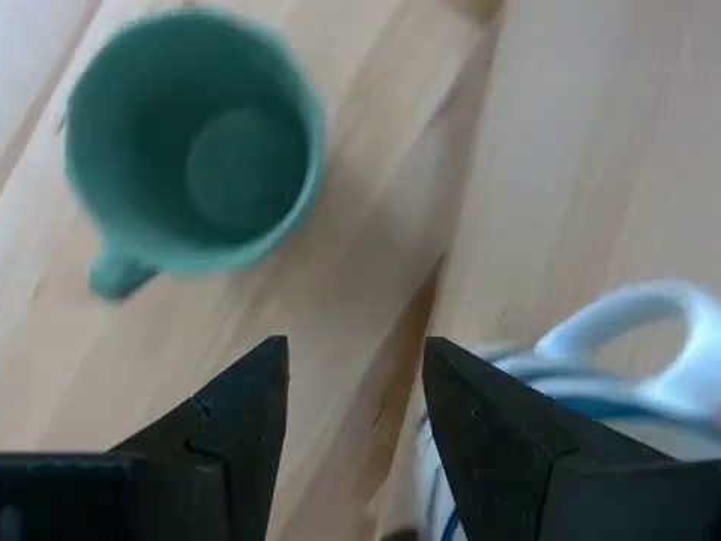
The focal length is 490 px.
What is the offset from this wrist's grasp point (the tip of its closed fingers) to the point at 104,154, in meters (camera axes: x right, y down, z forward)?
(-0.094, -0.063, 0.060)

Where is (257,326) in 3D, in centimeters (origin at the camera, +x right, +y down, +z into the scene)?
(-5.6, 3.1, 26.1)

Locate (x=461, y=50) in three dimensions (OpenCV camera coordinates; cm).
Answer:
(5.0, -11.0, 24.9)

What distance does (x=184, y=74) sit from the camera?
18.5cm

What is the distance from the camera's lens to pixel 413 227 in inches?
10.10

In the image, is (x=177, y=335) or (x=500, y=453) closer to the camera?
(x=500, y=453)

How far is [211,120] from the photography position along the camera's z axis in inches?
9.50

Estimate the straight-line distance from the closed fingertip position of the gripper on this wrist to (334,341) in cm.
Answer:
15.4

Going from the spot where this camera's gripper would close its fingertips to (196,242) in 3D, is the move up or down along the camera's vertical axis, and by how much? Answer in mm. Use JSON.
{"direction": "up", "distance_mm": 32}

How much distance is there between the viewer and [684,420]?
0.11m

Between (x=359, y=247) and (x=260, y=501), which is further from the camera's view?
(x=359, y=247)

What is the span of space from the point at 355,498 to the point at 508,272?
15.2cm

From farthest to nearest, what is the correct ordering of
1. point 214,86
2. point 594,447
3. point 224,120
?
point 224,120, point 214,86, point 594,447

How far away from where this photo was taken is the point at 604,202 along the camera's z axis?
0.21 m

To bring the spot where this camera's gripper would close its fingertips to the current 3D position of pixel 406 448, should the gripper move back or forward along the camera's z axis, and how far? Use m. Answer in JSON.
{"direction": "forward", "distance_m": 0.112}

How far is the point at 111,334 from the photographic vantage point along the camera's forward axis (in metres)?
0.26

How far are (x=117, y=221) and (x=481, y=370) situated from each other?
0.14 m

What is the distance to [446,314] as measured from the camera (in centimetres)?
21.5

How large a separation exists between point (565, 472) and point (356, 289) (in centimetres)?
20.3

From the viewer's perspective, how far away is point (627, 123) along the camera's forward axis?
0.21 m

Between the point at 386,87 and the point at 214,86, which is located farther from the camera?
the point at 386,87

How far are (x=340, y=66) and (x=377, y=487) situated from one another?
0.23 meters

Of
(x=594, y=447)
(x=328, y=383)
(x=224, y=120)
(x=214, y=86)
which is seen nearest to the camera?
(x=594, y=447)

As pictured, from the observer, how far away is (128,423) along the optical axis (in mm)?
266

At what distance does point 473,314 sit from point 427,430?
54 mm

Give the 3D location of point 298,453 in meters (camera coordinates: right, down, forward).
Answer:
(-0.035, 0.101, 0.267)

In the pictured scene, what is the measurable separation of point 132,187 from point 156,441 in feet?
0.50
